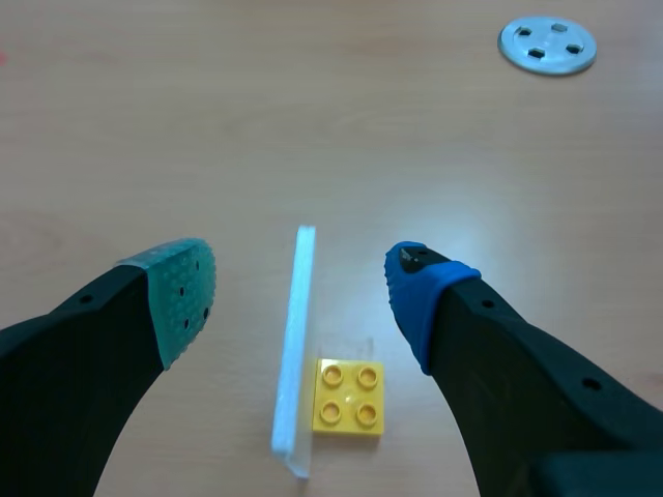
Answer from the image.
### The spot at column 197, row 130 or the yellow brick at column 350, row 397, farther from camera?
spot at column 197, row 130

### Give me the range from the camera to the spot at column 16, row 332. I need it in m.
0.075

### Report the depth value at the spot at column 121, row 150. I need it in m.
0.299

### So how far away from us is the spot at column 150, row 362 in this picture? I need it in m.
0.109

